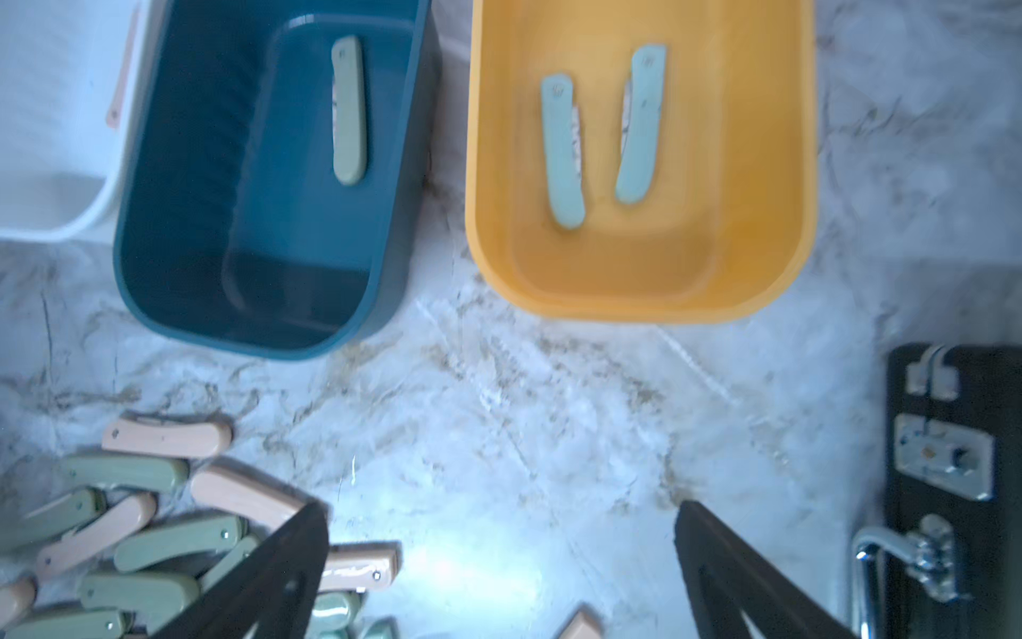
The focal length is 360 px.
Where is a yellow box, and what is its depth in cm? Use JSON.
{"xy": [697, 256], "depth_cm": 22.7}
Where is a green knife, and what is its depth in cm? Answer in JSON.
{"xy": [214, 533], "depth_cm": 24.6}
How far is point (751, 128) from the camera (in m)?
0.21
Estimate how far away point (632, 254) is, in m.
0.23
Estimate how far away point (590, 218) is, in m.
0.24
